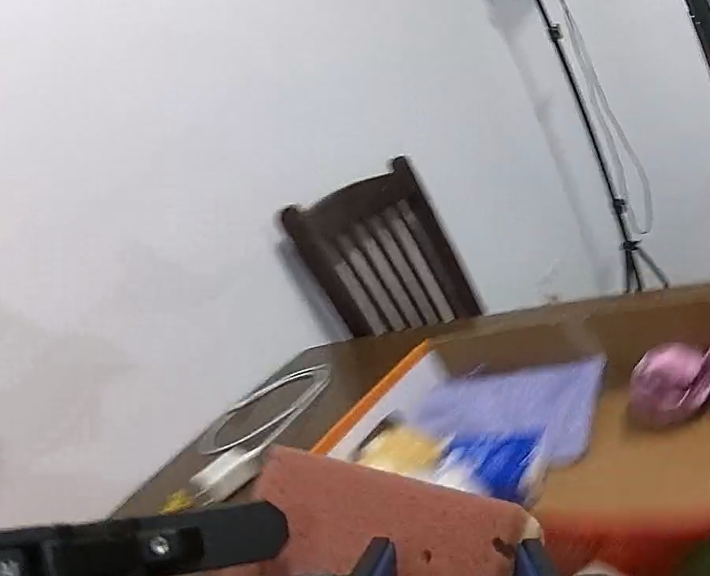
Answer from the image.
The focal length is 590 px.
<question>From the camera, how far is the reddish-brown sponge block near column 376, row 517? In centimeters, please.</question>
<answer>15.8 cm</answer>
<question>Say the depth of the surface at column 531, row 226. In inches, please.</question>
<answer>66.8 in</answer>
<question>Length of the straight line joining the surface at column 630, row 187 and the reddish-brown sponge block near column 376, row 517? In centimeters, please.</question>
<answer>185.7 cm</answer>
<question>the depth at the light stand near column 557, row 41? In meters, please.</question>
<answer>1.532 m</answer>
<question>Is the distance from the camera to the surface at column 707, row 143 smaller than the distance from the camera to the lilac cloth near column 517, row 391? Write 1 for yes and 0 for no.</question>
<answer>0</answer>
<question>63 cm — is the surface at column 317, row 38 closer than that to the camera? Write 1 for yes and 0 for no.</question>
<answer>0</answer>
